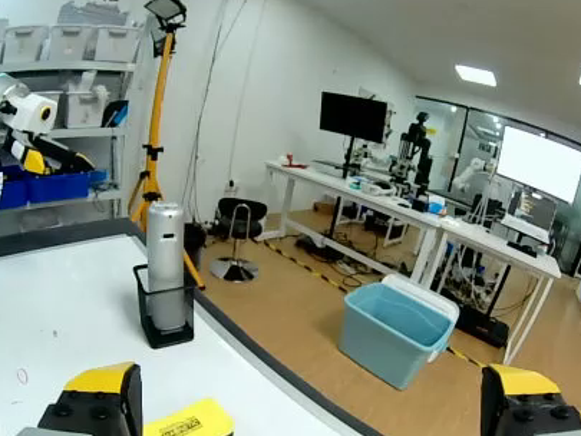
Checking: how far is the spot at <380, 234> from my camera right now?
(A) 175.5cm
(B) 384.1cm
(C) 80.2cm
B
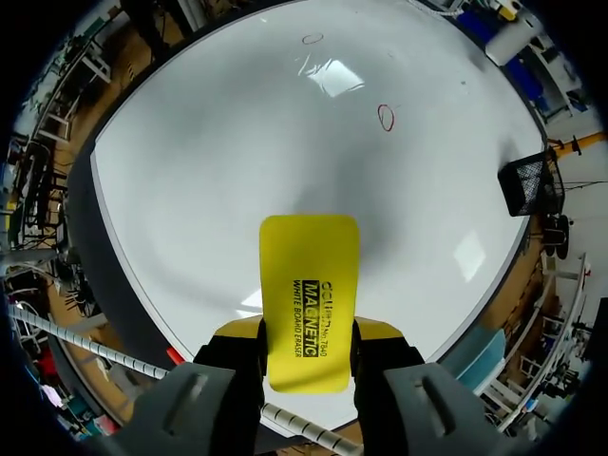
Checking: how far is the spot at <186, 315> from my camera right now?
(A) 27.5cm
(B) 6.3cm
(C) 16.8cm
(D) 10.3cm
C
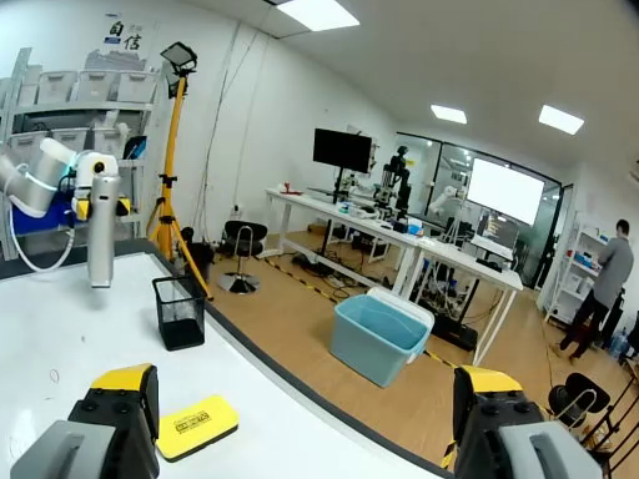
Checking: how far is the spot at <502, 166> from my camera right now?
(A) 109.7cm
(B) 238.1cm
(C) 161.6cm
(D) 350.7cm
C
